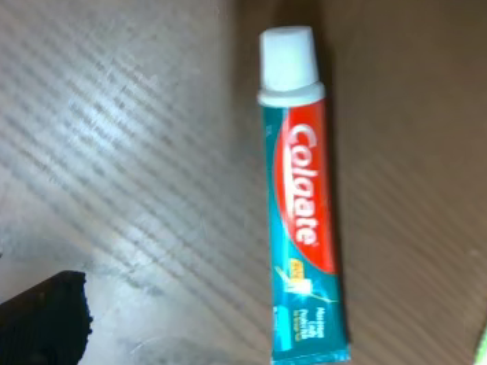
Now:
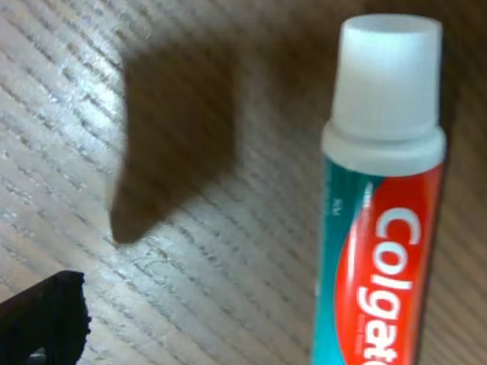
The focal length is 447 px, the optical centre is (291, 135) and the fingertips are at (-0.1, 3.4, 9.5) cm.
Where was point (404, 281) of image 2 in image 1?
[312, 171]
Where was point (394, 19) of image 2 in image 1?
[290, 31]
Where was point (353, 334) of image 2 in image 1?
[289, 210]
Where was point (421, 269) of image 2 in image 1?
[323, 159]
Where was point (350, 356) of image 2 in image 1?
[290, 226]
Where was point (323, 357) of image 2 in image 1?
[274, 234]
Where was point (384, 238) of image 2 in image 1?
[297, 143]
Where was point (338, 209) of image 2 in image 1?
[270, 131]
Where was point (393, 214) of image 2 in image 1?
[299, 128]
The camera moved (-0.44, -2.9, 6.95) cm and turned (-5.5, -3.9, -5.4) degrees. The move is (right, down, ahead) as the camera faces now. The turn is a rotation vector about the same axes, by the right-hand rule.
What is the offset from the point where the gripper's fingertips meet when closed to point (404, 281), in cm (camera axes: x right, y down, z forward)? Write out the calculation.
Same point in image 1: (312, 171)
Lens distortion: small
Without the rotation = (312, 171) rotated by (5.5, 3.9, 5.4) degrees = (341, 131)
Parallax in y = 131 - 281 = -150 px
Pixels from centre = 131 - 135 = -4 px
Depth = (focal length * move down - pixels from centre * move ahead) / parallax = (447 * (-2.9) - (-4) * 6.95) / (-150) = (-1296.3 - (-27.8)) / (-150) = -1268.5 / (-150) = 8.5 cm
Right of the camera = (x - centre x) * depth / focal length = (404 - 291) * 8.5 / 447 = 2.1 cm
Down from the camera = (y - centre y) * depth / focal length = (281 - 135) * 8.5 / 447 = 2.8 cm
Offset = (right, down, depth) - fingertips = (2.1, 2.8, 8.5) - (-0.1, 3.4, 9.5) = (2.2, -0.6, -1.0) cm
If I closed now, would that point be between the fingertips? maybe
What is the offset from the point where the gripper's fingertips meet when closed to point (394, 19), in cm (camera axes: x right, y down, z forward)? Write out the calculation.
Same point in image 1: (290, 31)
Lens distortion: small
Without the rotation = (290, 31) rotated by (5.5, 3.9, 5.4) degrees = (333, -14)
Parallax in x = 333 - 394 = -61 px
Pixels from centre = 333 - 291 = 42 px
Depth = (focal length * move right - pixels from centre * move ahead) / parallax = (447 * (-0.44) - 42 * 6.95) / (-61) = (-196.68 - 291.9) / (-61) = -488.58 / (-61) = 8.0 cm
Right of the camera = (x - centre x) * depth / focal length = (394 - 291) * 8.0 / 447 = 1.8 cm
Down from the camera = (y - centre y) * depth / focal length = (19 - 135) * 8.0 / 447 = -2.1 cm
Offset = (right, down, depth) - fingertips = (1.8, -2.1, 8.0) - (-0.1, 3.4, 9.5) = (1.9, -5.5, -1.5) cm
If I closed now, would that point be between the fingertips? no
